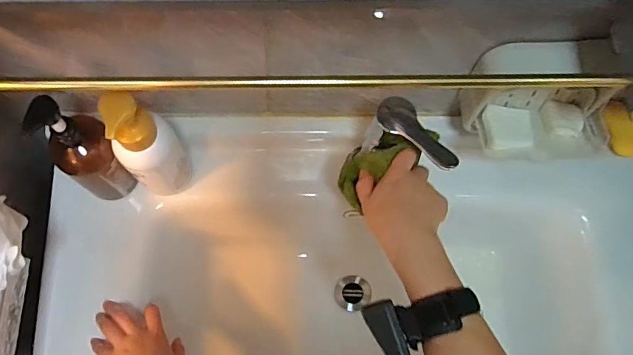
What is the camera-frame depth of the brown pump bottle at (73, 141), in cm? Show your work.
Opposite edges: (28, 106), (136, 186)
True size across the view ≈ 16.8 cm
Apparent size = √((136 − 28)² + (186 − 106)²) = 134 px
Focal length ≈ 450 px
Distance = focal length × true size ÷ apparent size = 450 × 16.8 ÷ 134 = 56.4 cm
